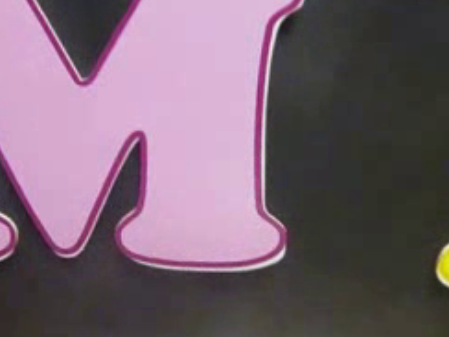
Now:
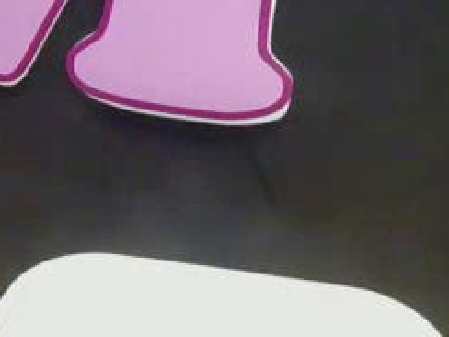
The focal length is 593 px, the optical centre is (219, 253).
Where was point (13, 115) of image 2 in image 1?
[73, 280]
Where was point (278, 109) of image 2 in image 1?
[278, 253]
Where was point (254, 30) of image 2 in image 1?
[252, 195]
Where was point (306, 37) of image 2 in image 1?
[290, 192]
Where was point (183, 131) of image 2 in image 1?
[209, 279]
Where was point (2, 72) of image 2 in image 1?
[64, 247]
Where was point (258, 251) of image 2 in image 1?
out of view
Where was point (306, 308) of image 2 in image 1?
out of view
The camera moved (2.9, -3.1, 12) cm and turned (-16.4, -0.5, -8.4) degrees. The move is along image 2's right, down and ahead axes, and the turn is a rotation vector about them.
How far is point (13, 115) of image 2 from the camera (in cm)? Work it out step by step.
Match in image 1: (73, 280)
Lens distortion: too large to triangulate
Estimated depth ≈ 39.3 cm
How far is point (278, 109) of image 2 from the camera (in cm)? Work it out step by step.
Match in image 1: (278, 253)
Lens distortion: too large to triangulate
Estimated depth ≈ 38.2 cm
